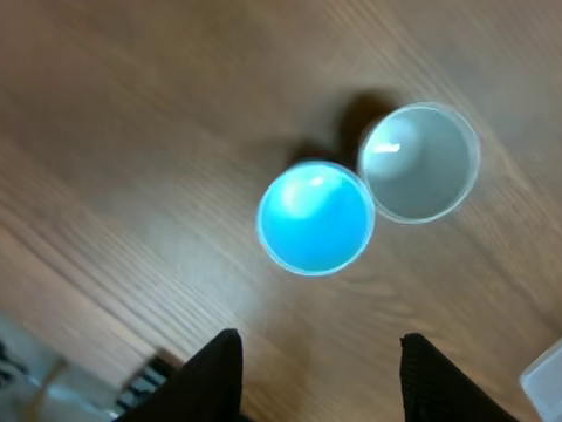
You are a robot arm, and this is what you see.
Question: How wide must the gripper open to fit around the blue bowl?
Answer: Approx. 77mm.

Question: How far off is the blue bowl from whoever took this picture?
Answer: Approx. 266mm.

